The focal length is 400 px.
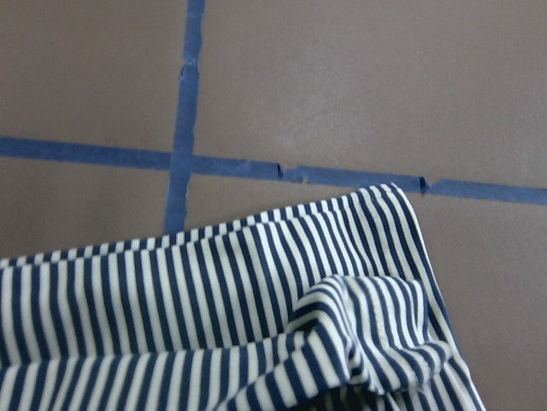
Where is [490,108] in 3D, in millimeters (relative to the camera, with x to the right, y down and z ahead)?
(137, -61, 251)

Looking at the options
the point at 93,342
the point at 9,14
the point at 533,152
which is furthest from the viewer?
the point at 533,152

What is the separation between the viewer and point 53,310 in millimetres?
157

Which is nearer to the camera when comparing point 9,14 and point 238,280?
point 238,280

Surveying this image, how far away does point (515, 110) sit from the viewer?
0.837 feet

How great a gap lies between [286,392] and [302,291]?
46 mm

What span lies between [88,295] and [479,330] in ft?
0.589

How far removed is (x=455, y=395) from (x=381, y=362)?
0.131ft

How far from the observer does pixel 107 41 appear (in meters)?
0.213

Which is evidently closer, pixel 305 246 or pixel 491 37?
pixel 305 246

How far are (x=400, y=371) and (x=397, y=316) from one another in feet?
0.077

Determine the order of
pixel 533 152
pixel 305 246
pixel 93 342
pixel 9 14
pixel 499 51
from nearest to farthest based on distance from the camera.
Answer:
1. pixel 93 342
2. pixel 305 246
3. pixel 9 14
4. pixel 533 152
5. pixel 499 51

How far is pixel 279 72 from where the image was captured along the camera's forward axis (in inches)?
9.02

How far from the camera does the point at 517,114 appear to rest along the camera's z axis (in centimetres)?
25.4

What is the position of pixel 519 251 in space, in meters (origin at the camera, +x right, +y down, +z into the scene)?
(0.132, 0.025, 0.213)

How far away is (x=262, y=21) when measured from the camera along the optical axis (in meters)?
0.242

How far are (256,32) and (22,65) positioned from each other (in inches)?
5.00

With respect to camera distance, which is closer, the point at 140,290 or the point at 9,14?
the point at 140,290

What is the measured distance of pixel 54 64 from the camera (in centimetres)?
20.1

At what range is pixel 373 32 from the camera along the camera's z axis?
0.257m

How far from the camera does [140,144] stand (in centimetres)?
19.4

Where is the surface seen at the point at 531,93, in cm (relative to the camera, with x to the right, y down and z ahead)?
(17.2, -7.4, 26.4)

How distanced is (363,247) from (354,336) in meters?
0.048
